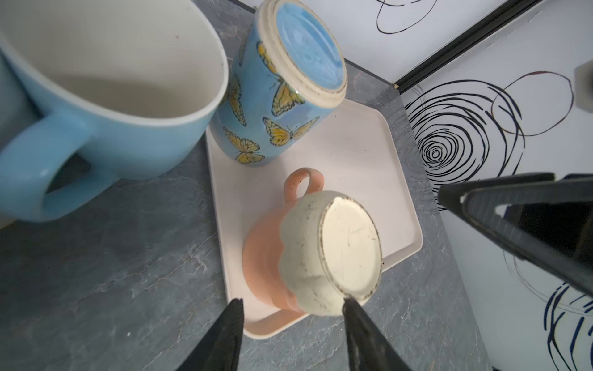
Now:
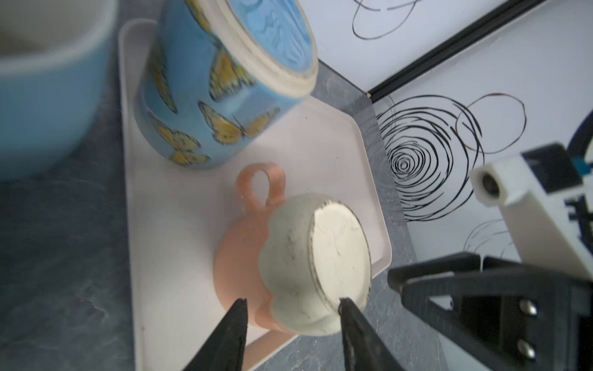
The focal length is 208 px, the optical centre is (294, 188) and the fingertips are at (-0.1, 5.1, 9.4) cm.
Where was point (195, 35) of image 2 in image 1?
[264, 74]
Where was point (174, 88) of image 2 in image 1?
[245, 109]
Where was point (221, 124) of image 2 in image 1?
[277, 131]
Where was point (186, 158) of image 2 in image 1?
[247, 158]
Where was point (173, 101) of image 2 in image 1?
[244, 118]
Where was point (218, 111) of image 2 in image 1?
[276, 123]
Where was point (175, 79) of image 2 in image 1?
[246, 103]
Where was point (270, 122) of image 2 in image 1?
[311, 126]
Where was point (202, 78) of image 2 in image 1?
[267, 102]
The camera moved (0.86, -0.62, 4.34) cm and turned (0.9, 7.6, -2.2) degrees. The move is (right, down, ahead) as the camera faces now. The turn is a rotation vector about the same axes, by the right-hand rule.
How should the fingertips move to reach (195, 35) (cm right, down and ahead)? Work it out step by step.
Same point in image 1: (264, 74)
Lens distortion: small
Corrected for the turn = (264, 74) rotated by (-0.9, -7.6, 2.2) degrees = (240, 74)
Parallax in x = 240 - 195 = 45 px
Pixels from centre = 240 - 294 = -54 px
Depth = (focal length * move right - pixels from centre * move ahead) / parallax = (208 * 0.86 - (-54) * 4.34) / 45 = (178.88 - (-234.36)) / 45 = 413.24 / 45 = 9.2 cm
Right of the camera ~ -4.4 cm
Down from the camera ~ -6.4 cm
From the fingertips = (right, down, depth) - fingertips = (-4.4, -6.4, 9.2) - (-0.1, 5.1, 9.4) = (-4.3, -11.5, -0.2) cm
Would the fingertips close on that exact spot? no
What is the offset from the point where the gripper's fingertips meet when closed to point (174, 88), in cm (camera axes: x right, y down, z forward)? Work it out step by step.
Same point in image 1: (245, 109)
Lens distortion: small
Corrected for the turn = (245, 109) rotated by (-0.9, -7.6, 2.2) degrees = (218, 107)
Parallax in x = 218 - 174 = 44 px
Pixels from centre = 218 - 294 = -76 px
Depth = (focal length * move right - pixels from centre * move ahead) / parallax = (208 * 0.86 - (-76) * 4.34) / 44 = (178.88 - (-329.84)) / 44 = 508.72 / 44 = 11.6 cm
Right of the camera ~ -6.7 cm
Down from the camera ~ -5.2 cm
From the fingertips = (right, down, depth) - fingertips = (-6.7, -5.2, 11.6) - (-0.1, 5.1, 9.4) = (-6.6, -10.3, 2.2) cm
Would the fingertips close on that exact spot? no
